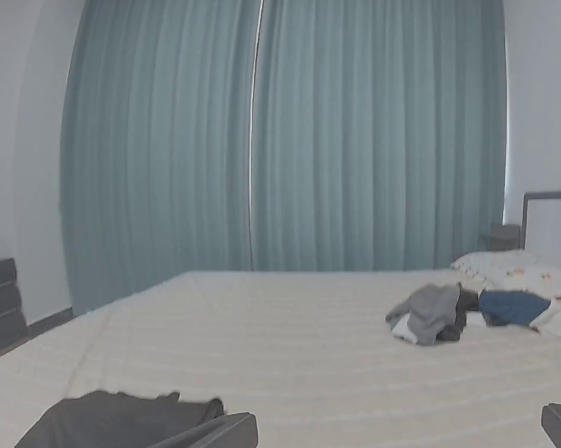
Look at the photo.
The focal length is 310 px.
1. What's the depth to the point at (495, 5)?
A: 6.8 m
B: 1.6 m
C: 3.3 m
B
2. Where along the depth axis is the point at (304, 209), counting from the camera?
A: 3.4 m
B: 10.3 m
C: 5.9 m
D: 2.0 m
D
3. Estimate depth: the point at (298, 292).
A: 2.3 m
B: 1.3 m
B
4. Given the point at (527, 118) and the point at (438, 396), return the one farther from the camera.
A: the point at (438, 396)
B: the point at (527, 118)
B
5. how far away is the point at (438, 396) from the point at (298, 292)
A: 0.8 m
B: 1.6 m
A
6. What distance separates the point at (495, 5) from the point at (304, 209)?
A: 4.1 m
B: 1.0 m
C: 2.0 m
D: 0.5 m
C
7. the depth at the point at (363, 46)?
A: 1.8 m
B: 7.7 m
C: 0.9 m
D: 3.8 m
A
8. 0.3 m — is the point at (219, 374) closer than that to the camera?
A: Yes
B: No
B
